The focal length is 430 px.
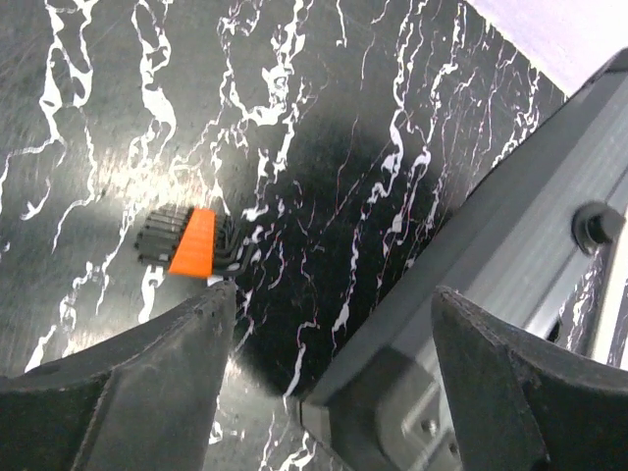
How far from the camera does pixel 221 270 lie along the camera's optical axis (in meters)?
0.328

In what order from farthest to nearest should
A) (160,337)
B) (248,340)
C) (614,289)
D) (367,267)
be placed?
(614,289) → (367,267) → (248,340) → (160,337)

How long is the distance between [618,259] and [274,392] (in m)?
0.652

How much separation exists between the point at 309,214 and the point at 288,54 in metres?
0.132

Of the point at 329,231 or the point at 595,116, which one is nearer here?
the point at 595,116

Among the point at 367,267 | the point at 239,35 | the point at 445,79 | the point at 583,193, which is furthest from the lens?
the point at 445,79

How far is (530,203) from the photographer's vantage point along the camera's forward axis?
20.3cm

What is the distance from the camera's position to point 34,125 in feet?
0.859

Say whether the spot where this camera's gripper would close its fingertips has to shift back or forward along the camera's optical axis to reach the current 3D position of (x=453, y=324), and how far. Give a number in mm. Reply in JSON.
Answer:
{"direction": "back", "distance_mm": 35}

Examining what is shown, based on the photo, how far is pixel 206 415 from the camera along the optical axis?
0.386 ft

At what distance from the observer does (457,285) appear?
7.45 inches

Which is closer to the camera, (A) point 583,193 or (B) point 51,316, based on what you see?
(A) point 583,193

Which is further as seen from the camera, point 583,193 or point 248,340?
point 248,340

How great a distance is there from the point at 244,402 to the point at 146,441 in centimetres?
29.8

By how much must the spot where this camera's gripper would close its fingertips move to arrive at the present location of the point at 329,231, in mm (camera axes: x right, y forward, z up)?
(8, 236, 23)

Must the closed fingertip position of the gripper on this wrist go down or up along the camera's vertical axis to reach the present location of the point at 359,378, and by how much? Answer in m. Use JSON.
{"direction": "down", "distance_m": 0.043}

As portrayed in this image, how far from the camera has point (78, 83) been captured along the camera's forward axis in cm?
27.1

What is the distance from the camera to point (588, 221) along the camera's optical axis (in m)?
0.201

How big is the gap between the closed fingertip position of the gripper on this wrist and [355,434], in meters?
0.069

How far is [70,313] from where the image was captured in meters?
0.283

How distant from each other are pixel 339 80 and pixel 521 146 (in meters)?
0.183

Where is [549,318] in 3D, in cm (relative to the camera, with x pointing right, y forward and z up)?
(10.9, 18.8, -3.8)

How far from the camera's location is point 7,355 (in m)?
0.268

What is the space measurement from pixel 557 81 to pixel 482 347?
1.953 ft

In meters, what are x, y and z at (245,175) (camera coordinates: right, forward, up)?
(-0.053, 0.337, 0.047)

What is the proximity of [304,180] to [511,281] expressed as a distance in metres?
0.214

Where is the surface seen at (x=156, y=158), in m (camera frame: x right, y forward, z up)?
(-0.109, 0.300, 0.053)
